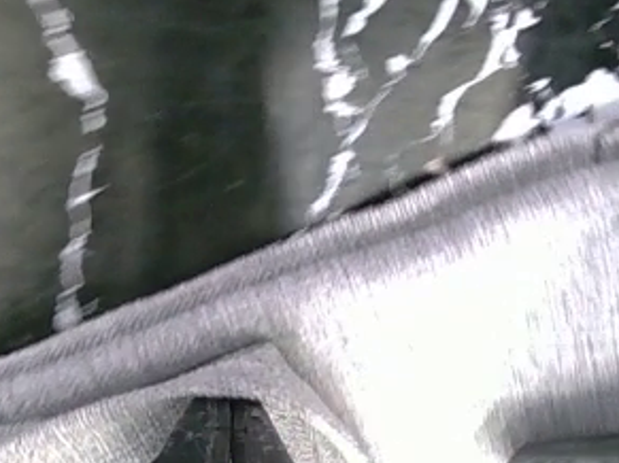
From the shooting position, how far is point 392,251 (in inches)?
5.93

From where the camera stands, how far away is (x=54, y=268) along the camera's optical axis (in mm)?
145

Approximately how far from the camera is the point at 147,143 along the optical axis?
0.140 metres

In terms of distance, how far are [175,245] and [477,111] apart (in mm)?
58

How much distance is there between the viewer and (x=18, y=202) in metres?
0.139

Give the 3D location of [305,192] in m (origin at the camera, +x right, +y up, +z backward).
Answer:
(-0.001, 0.007, -0.150)

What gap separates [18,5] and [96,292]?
51mm

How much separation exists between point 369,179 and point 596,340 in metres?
0.055

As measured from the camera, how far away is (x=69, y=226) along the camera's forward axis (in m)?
0.143

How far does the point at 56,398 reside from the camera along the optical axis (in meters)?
0.147

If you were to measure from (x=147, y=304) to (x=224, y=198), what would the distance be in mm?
24

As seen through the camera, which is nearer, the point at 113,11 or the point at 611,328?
the point at 113,11

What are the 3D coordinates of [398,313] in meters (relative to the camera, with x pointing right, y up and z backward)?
(0.016, -0.015, -0.153)

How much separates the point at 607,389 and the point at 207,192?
88mm

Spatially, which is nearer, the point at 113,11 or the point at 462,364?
the point at 113,11

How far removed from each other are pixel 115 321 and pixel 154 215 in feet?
0.070

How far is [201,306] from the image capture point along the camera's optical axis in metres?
0.149

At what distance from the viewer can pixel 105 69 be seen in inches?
5.29

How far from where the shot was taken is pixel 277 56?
139 mm

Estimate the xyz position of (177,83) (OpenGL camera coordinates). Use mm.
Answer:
(-22, 24, -138)
